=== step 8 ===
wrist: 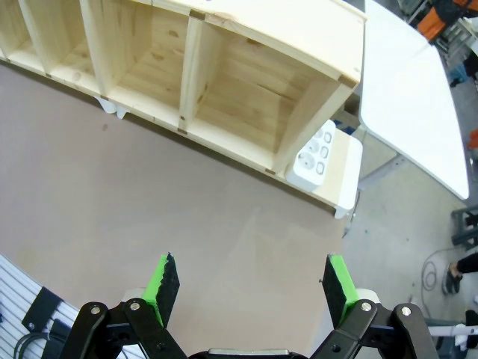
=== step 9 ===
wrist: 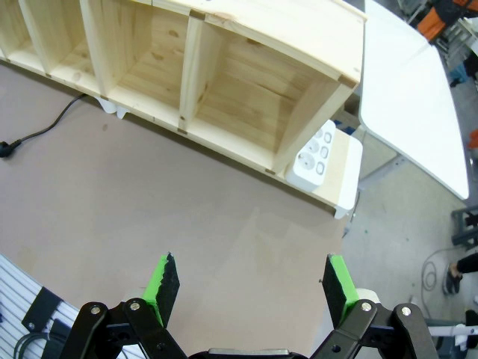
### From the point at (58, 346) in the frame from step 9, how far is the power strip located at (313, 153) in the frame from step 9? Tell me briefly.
About 73 cm.

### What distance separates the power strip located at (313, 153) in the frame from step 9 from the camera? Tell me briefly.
54 cm.

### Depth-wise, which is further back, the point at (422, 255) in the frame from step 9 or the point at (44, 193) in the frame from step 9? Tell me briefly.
The point at (422, 255) in the frame from step 9 lies farther out.

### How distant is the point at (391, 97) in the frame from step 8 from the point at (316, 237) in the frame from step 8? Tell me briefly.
Roughly 66 cm.

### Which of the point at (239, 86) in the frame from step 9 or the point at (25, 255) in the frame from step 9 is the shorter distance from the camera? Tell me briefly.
Looks like the point at (25, 255) in the frame from step 9.

